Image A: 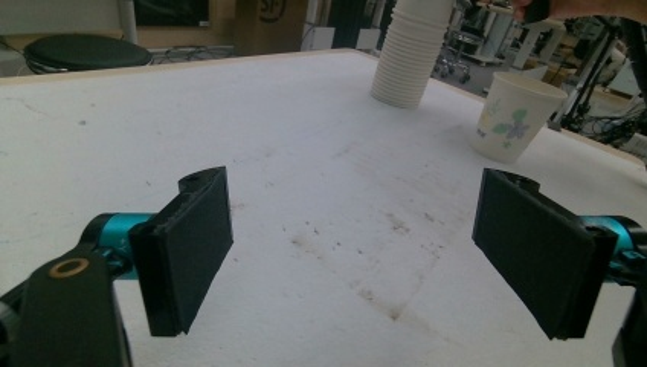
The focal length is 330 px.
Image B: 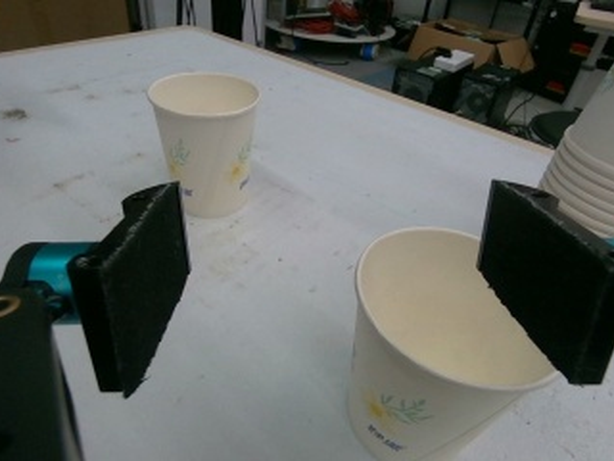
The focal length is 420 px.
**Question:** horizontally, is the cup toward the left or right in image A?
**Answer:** right

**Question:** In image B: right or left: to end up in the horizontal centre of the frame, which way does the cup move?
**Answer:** right

